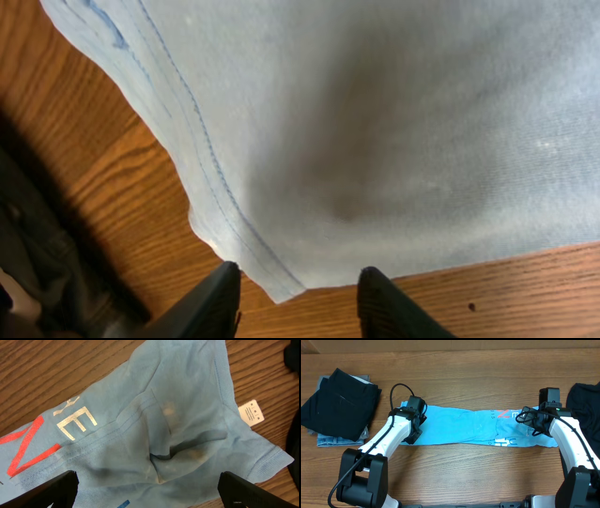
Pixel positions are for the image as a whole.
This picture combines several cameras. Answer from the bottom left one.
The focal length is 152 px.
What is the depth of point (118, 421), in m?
0.151
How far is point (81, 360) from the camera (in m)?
0.170
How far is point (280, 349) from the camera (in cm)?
16.2
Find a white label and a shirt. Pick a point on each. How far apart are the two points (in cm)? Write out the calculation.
White label: at (251, 413), depth: about 17.0 cm
Shirt: at (159, 438), depth: about 15.9 cm
Gap in the image plane: about 11.0 cm
Depth gap = 17.0 - 15.9 = 1.1 cm
Straight-line distance = sqrt(gap in the image plane^2 + depth gap^2) = sqrt(11.0^2 + 1.1^2) = 11.1 cm
